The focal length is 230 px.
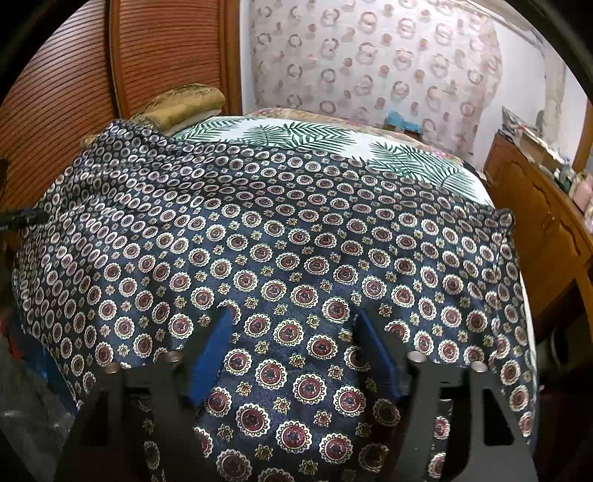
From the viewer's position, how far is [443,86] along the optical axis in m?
1.157

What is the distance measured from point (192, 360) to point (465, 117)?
2.149 metres

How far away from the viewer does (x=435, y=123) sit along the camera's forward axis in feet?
4.613

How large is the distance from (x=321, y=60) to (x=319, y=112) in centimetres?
51.1

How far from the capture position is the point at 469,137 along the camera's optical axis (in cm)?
131.8

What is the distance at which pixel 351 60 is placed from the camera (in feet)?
4.384

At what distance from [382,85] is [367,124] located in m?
0.396

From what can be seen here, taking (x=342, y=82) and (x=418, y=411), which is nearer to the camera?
(x=418, y=411)

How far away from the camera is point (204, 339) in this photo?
0.082 m

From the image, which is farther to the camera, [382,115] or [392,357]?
[382,115]

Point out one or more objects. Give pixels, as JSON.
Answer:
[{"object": "wooden cabinet", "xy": [537, 207]}]

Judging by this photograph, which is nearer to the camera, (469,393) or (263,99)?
(469,393)

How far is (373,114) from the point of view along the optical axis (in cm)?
161.6

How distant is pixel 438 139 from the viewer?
1485 millimetres

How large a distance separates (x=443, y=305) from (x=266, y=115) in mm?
1500

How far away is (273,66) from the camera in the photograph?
158.2cm

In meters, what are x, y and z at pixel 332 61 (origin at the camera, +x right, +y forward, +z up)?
(0.308, 1.396, 1.594)

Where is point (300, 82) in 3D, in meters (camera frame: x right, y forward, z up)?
(0.045, 1.635, 1.514)
